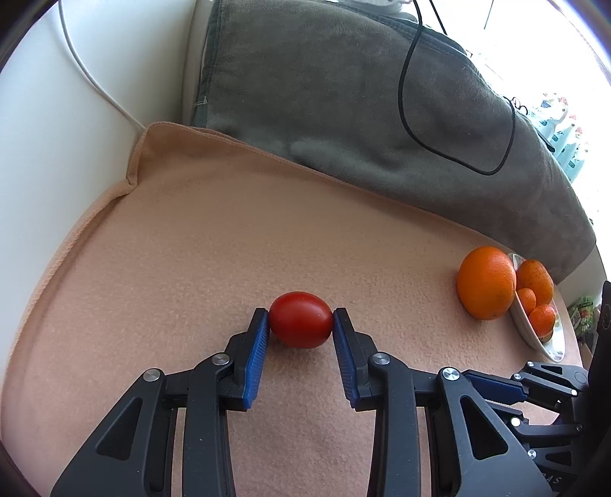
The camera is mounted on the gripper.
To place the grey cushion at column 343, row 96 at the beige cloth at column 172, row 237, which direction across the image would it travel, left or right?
Left
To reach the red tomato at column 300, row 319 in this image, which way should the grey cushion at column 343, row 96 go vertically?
Down
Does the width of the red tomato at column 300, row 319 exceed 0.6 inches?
Yes
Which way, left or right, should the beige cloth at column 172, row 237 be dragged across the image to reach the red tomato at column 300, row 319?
Right
